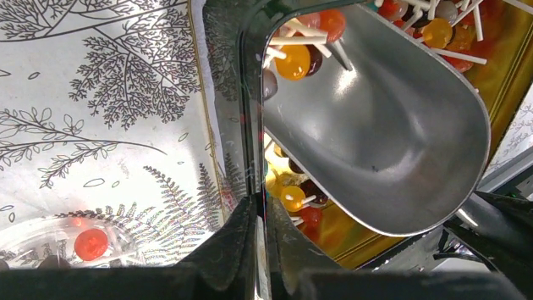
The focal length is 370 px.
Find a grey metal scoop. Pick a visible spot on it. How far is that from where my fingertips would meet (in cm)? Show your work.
Where the fingertips would meet: pixel (262, 204), depth ≈ 14.9 cm
Grey metal scoop: pixel (378, 126), depth ≈ 19.4 cm
Ahead = object depth - fingertip depth = 19.4 - 14.9 = 4.5 cm
Right of the fingertips ≈ 6.1 cm
Down from the fingertips ≈ -3.5 cm
Distance = √(ahead² + right² + down²) = √(4.5² + 6.1² + (-3.5)²) = 8.3 cm
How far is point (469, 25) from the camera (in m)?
0.201
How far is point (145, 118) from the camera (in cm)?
15.5
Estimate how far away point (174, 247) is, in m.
0.213
